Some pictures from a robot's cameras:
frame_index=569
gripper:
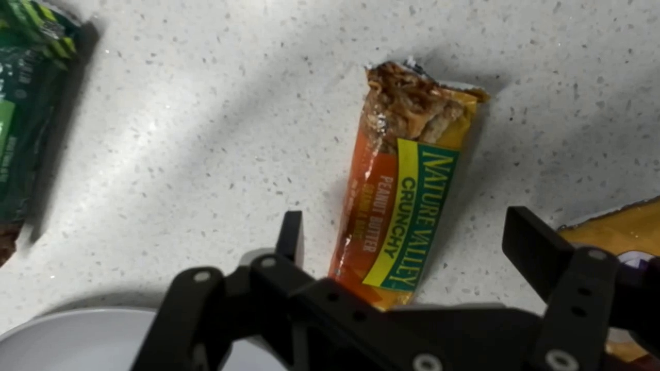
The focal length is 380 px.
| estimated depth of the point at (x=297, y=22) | 159 millimeters |
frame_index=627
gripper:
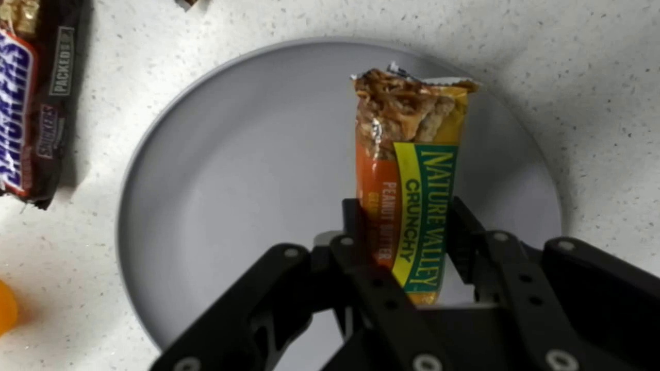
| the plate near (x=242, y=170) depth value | 222 millimeters |
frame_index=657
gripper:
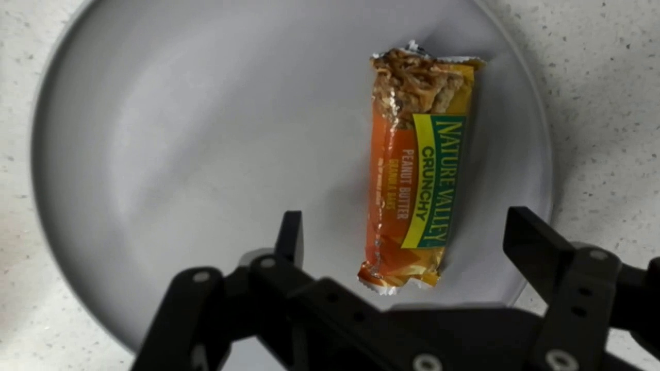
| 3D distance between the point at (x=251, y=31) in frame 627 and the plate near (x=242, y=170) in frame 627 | 77 millimeters |
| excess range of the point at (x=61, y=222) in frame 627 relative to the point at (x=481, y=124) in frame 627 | 36 millimeters |
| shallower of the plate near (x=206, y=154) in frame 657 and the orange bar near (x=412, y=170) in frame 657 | the orange bar |
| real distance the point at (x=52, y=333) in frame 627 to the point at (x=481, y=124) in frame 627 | 320 millimeters |
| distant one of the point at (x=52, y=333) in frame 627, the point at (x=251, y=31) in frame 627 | the point at (x=52, y=333) in frame 627 |
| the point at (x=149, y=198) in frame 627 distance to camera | 223 millimeters |
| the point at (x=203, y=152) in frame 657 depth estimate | 198 millimeters |
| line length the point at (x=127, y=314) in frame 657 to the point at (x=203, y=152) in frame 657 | 111 millimeters |
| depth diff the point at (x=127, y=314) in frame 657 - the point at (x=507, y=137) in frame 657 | 34 millimeters |
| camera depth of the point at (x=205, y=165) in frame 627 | 221 millimeters |
